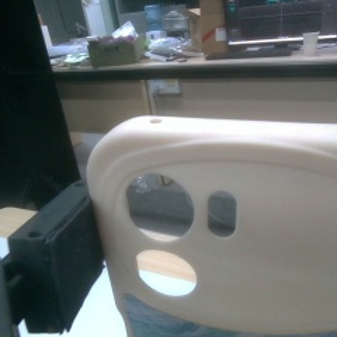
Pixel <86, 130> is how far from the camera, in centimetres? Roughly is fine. Depth: 207 cm.
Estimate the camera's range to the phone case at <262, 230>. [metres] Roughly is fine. About 0.07 m.
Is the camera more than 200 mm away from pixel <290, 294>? No.
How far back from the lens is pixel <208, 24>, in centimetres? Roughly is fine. Approximately 169 cm.
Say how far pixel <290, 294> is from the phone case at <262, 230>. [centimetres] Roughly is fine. Approximately 2 cm.
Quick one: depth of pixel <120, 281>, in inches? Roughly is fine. That's 4 in.
